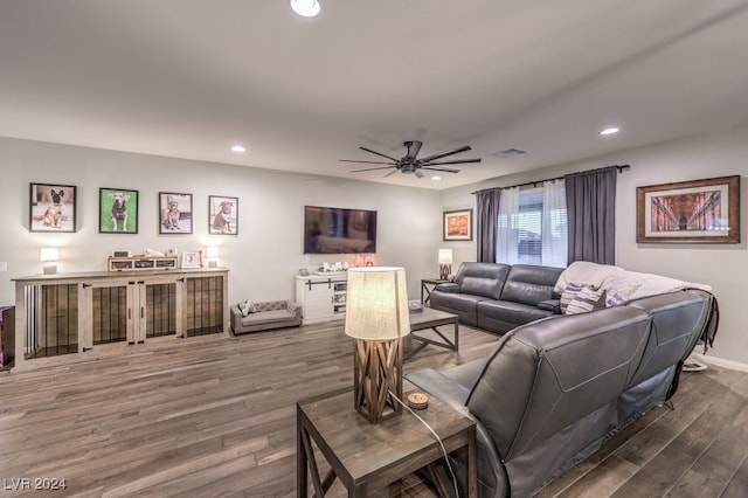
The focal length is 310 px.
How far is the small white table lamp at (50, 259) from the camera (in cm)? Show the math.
Edges: (49, 247), (49, 275)
True size: about 33.6 cm
Size in pixels = 275 - 247 = 28 px
Distance = focal length * true size / size in pixels = 310 * 33.6 / 28 = 372.0 cm
